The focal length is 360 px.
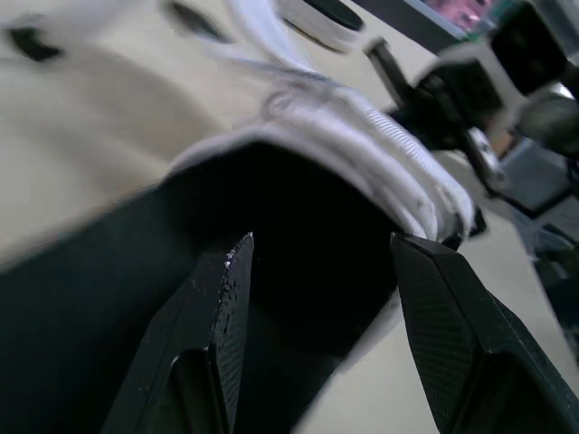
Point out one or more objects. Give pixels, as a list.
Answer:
- black footbed (298, 225)

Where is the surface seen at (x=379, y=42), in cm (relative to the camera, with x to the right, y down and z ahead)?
(5.1, -10.2, 20.5)

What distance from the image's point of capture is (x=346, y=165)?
108 millimetres

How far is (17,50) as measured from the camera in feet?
0.48

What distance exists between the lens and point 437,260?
71 mm

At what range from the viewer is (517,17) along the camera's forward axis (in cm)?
15.3

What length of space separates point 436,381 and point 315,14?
0.36 meters

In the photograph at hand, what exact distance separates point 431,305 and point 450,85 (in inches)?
6.21

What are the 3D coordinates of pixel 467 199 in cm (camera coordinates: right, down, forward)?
(5.6, -0.6, 11.4)

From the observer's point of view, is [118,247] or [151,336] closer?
[151,336]

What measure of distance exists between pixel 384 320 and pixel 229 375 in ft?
0.15

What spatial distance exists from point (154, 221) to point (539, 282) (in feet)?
0.94

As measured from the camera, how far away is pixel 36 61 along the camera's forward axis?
148mm

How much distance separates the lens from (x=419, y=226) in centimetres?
10.4

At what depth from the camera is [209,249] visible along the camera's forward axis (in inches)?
2.96

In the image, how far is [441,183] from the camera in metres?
0.11

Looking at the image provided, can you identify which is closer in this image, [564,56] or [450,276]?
[450,276]

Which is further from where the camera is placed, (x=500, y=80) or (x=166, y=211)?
(x=500, y=80)
